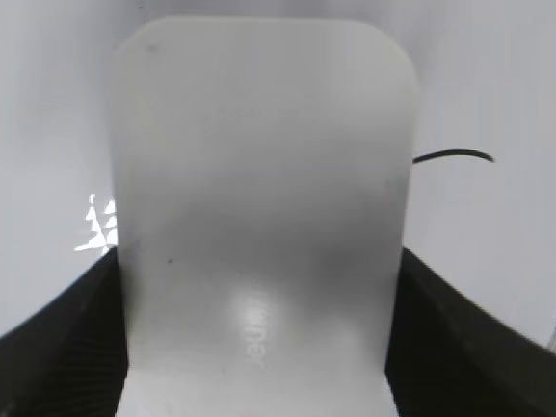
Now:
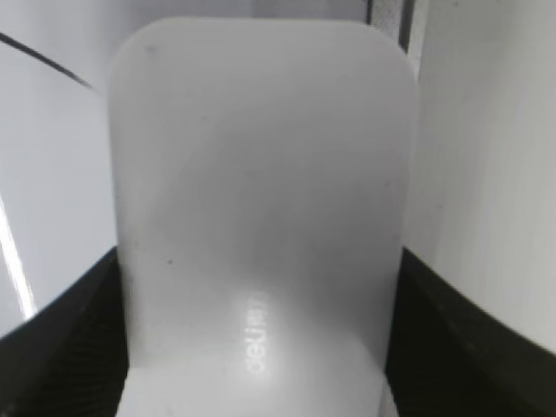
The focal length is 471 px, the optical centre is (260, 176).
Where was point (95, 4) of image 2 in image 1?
[423, 230]
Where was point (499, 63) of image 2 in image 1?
out of view
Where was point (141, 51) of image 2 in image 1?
moved
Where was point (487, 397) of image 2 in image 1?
on the gripper
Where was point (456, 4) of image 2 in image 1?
out of view
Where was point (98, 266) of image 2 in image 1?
on the gripper
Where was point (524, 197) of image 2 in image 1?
out of view
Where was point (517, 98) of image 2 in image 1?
out of view
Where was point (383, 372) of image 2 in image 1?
on the gripper
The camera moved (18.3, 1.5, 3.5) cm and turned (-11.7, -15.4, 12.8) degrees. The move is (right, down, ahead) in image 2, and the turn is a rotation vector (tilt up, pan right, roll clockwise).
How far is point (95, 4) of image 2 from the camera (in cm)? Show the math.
In image 1: (423, 230)
Lens distortion: small
Corrected for the turn = (423, 230) rotated by (11.7, 15.4, -12.8) degrees = (583, 75)
Parallax in x = 583 - 95 = 488 px
Pixels from centre = 583 - 260 = 323 px
Depth = (focal length * move right - pixels from centre * move ahead) / parallax = (471 * 18.3 - 323 * 3.5) / 488 = (8619.3 - 1130.5) / 488 = 7488.8 / 488 = 15.3 cm
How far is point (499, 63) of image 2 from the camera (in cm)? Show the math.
In image 1: out of view, so can't triangulate
Depth by eye: about 16.5 cm
